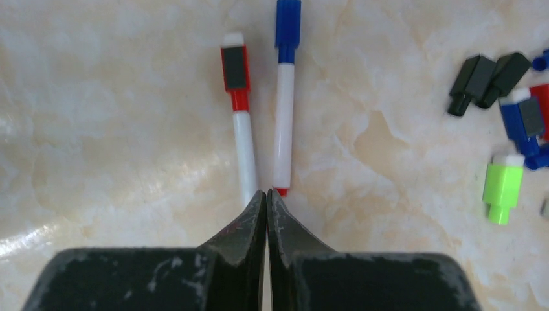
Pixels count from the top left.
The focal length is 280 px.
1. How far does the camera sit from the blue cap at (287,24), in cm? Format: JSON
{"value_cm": 14.5}
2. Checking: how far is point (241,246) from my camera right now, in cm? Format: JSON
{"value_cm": 7.7}
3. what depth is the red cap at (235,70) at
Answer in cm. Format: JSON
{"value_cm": 14.2}
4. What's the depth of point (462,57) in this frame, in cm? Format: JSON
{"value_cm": 16.3}
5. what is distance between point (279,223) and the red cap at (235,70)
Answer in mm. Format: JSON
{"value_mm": 84}
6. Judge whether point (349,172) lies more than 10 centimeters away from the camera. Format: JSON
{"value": true}
